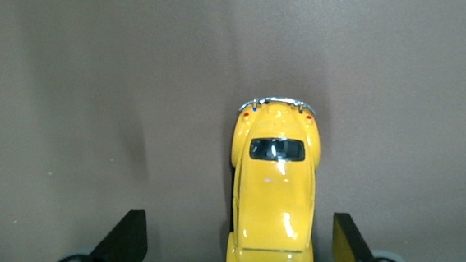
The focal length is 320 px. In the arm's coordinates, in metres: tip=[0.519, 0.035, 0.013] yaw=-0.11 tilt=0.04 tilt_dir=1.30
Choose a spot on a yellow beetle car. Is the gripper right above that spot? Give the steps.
Yellow beetle car: pixel (274, 156)
Going straight down, the gripper lands at: (242, 219)
Error right in the picture ≈ 0.016 m
Error up in the picture ≈ 0.035 m
Picture right, in the arm's axes = (cos(yaw), sin(yaw)) = (cos(-0.11), sin(-0.11)) = (0.994, -0.110)
Picture up, in the arm's axes = (-sin(yaw), cos(yaw)) = (0.110, 0.994)
Move = error right · picture right + error up · picture up = 0.016 · (0.994, -0.110) + 0.035 · (0.110, 0.994) = (0.020, 0.033) m
Goal = tip + move = (0.519, 0.035) + (0.020, 0.033) = (0.539, 0.068) m
Distance to move = √(0.020² + 0.033²) = 0.039 m
Lined up (within 0.02 m)? 0.039 ≥ 0.02, so no
